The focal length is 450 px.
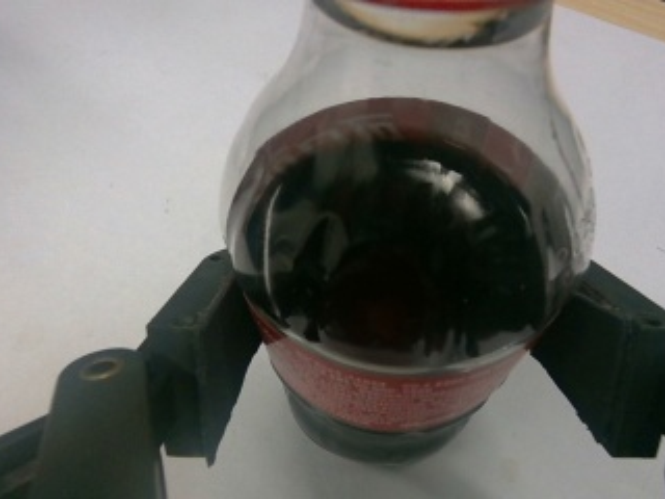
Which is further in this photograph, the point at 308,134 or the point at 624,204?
the point at 624,204

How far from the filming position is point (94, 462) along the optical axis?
49 millimetres

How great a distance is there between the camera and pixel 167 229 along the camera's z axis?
7.80 inches

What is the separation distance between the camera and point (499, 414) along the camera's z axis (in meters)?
0.146

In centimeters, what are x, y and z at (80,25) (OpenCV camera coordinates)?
(-16.3, -14.5, 29.7)

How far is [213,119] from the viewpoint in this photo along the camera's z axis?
0.237 metres

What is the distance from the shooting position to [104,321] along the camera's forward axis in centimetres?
17.5

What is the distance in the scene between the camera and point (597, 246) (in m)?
0.180

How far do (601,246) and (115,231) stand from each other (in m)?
0.205

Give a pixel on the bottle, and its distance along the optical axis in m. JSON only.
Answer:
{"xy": [400, 260], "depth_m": 0.062}

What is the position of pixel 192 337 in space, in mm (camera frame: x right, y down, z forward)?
(-21, 13, 67)

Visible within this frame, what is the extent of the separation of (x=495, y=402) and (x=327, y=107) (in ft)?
0.402

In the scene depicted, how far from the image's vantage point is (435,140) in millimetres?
62

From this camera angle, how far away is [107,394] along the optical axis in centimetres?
6.0

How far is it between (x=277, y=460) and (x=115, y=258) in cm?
10.7

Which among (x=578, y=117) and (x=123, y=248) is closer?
(x=123, y=248)
